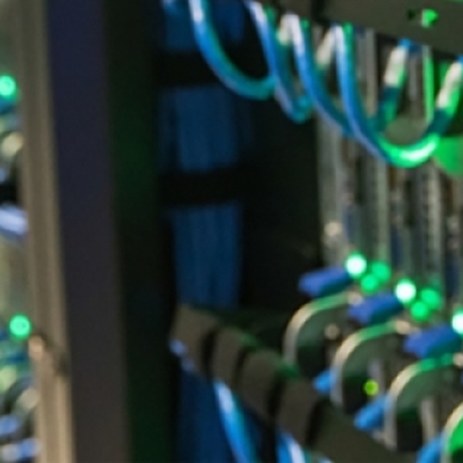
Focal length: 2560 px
- how wide would u say the looped blue cable @ (393, 98) is
Roughly is fine.
- about 5 centimetres
- Looking at this photo, what's the depth of the looped blue cable @ (393, 98)? Roughly is fine.
- about 98 centimetres
